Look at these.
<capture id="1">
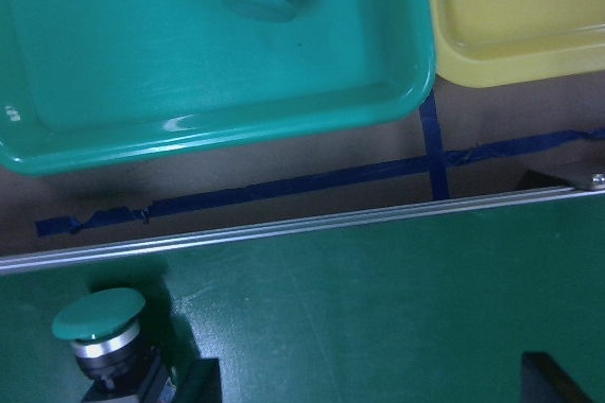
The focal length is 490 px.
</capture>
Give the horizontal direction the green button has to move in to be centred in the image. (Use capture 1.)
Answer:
right
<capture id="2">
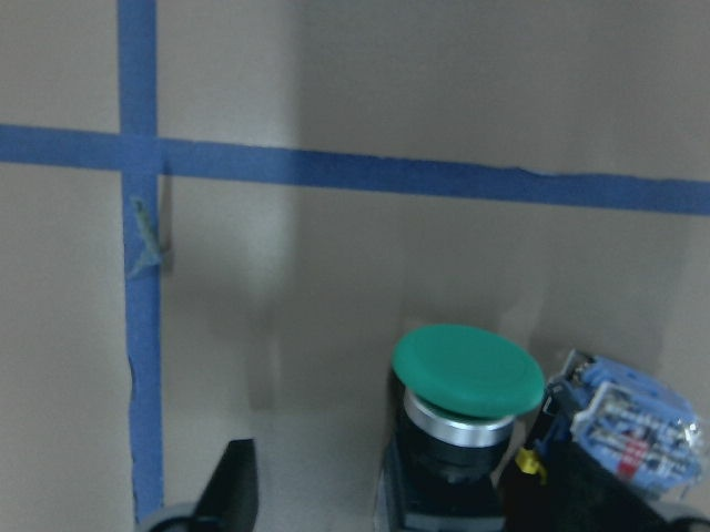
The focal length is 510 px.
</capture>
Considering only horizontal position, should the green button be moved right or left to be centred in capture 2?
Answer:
left
